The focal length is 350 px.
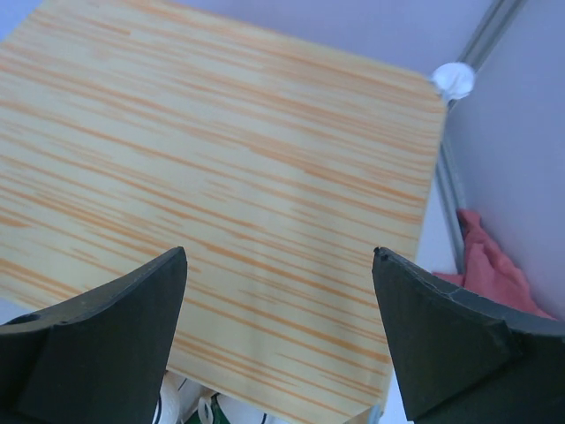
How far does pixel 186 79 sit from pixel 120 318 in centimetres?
26.6

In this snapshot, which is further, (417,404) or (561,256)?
(561,256)

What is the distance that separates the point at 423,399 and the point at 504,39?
2.147 ft

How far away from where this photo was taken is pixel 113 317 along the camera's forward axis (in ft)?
0.275

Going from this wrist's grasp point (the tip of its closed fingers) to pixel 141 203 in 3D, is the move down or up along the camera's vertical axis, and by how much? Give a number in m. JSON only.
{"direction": "up", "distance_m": 0.024}

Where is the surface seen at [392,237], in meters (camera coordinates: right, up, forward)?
(0.083, -0.018, 0.260)

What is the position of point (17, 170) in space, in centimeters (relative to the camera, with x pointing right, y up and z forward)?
(-20.6, 3.3, 26.5)

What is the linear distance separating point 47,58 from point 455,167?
69.3 cm

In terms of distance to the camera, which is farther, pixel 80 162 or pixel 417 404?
pixel 80 162

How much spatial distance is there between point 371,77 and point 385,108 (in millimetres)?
35

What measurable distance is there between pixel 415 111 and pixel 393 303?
0.234 m

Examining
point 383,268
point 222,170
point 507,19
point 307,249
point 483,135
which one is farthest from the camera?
point 483,135

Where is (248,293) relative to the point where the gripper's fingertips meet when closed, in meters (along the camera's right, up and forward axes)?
(-0.022, -0.039, 0.088)

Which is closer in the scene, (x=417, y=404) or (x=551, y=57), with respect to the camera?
(x=417, y=404)

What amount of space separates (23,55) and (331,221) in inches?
12.24

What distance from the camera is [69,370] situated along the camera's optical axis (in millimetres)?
67

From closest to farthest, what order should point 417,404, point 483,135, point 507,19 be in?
point 417,404 < point 507,19 < point 483,135

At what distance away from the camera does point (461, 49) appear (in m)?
0.602

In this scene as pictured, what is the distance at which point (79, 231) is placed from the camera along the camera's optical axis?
0.817ft

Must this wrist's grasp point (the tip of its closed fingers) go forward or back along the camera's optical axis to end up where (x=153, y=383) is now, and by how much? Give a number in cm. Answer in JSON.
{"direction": "back", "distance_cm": 4.0}

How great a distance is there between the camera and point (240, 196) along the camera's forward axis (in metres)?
0.271

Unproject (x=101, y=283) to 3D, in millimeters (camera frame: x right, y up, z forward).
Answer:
(-126, -49, 237)

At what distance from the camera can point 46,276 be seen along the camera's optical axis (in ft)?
0.774

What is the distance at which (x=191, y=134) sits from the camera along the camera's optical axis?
0.286m

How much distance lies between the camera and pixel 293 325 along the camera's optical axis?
0.745ft

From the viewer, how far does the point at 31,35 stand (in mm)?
315

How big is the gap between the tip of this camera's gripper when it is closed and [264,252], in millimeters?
105
